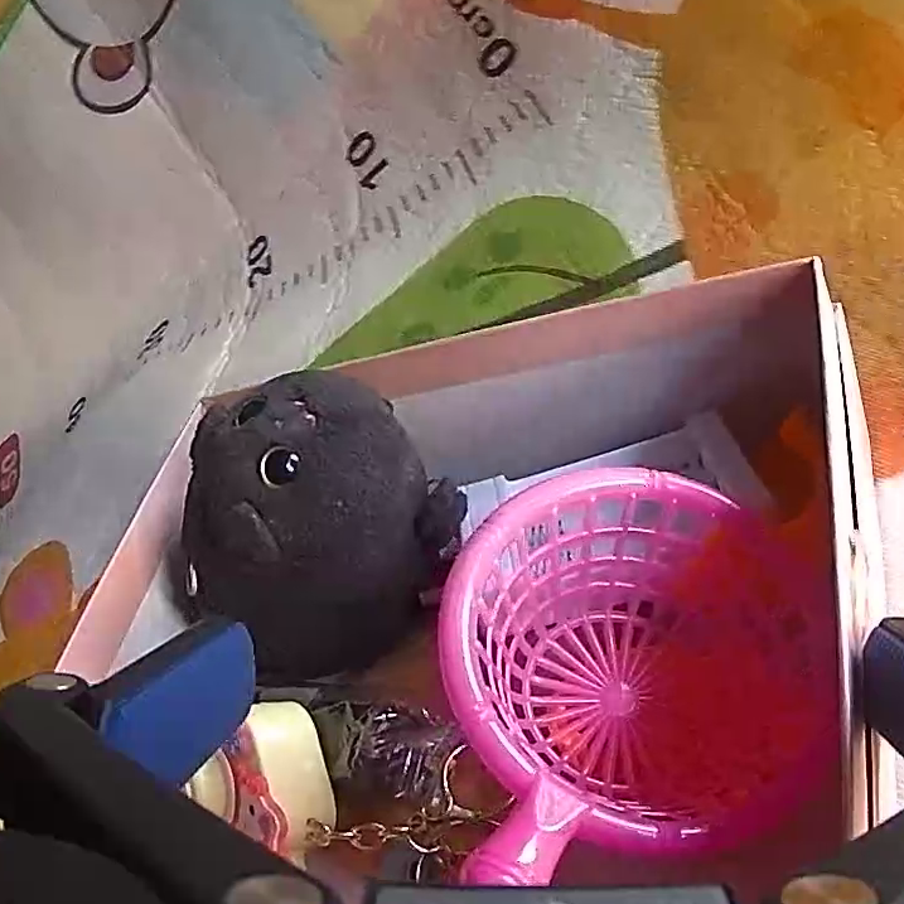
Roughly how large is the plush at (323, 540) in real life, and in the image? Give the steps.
Physical span ≈ 7.6 cm
Endpoints: (215, 405), (403, 639)
Span in the image = √((403 - 215)² + (639 - 405)²) = 300 px
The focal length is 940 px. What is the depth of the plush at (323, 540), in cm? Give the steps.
Depth = focal length × physical span / span in the image = 940 × 7.6 / 300 = 23.8 cm
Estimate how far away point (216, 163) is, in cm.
51.7
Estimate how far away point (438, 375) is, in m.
0.240
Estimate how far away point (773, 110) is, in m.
0.344
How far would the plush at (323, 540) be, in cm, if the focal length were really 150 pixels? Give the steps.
Depth = focal length × physical span / span in the image = 150 × 7.6 / 300 = 3.8 cm
